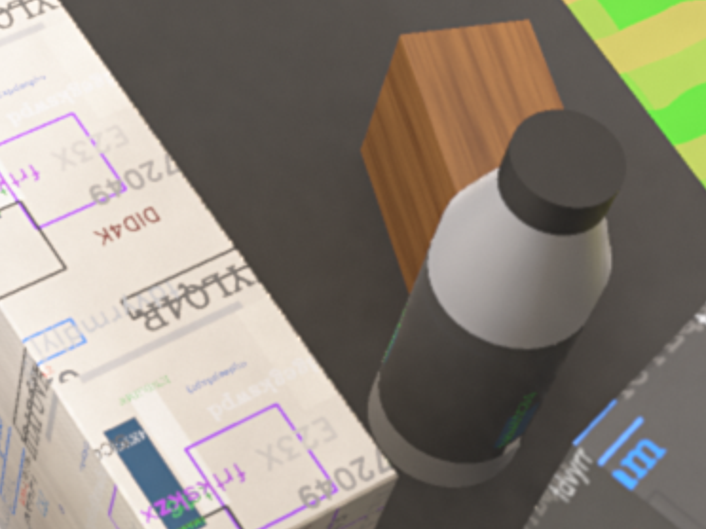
Find the distance between the bottle seen at (500, 302) and the camera. (Unit: centimeters)
=> 62.0
Are the camera and the box seen at (93, 347) less than 36 centimeters apart? Write 1 for yes and 0 for no.
=> 0
Estimate the distance from the camera to pixel (185, 507). (Unit: centimeters)
=> 56.7
How far does pixel (439, 410) lie from the point of view of this shot in centimeters?
=> 66.8
From where this photo was taken, how far away is pixel (464, 427) in centimeters?
=> 67.1
Next: pixel (196, 359) or pixel (636, 54), which is closer to the camera?
=> pixel (196, 359)
